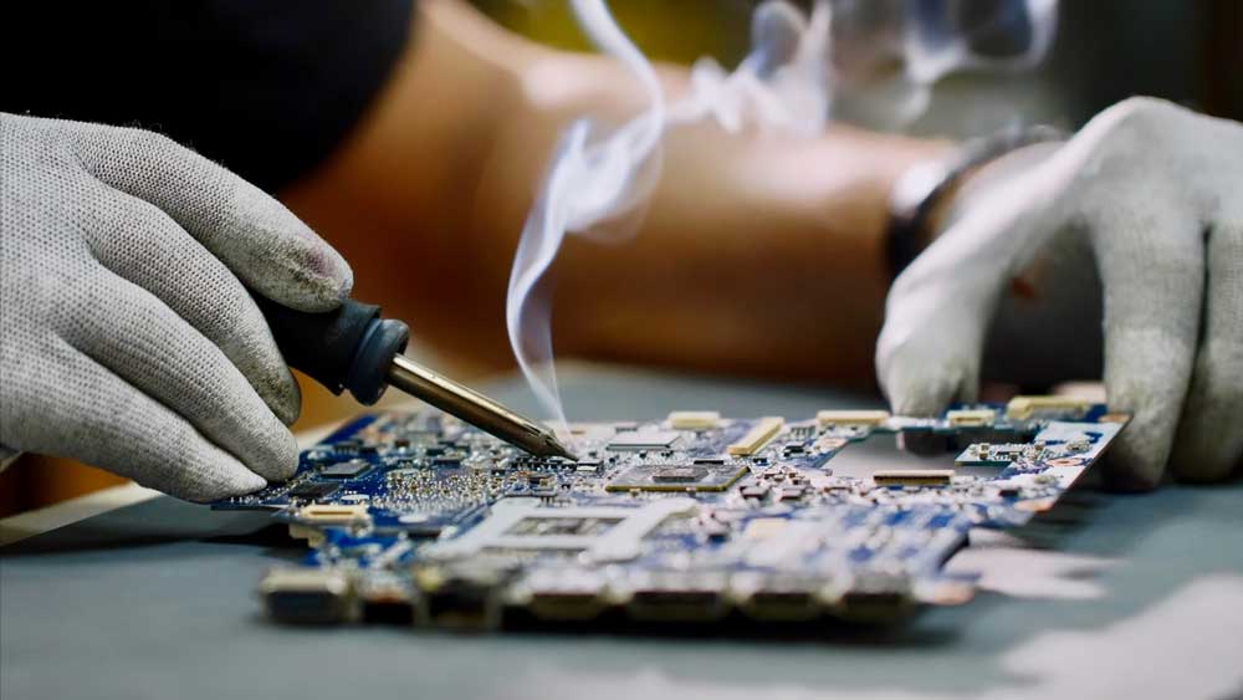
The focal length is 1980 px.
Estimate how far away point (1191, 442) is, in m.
0.532
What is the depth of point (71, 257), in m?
0.488
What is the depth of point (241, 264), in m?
0.511
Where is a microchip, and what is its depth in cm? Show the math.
Location: (676, 478)
Edges: (608, 483), (747, 471)
Span in the image = √((747 − 608)² + (483 − 471)²) = 140 px
Actual span ≈ 3.4 cm
Distance from the camera = focal length × actual span ÷ span in the image = 1980 × 3.4 ÷ 140 = 48.1 cm
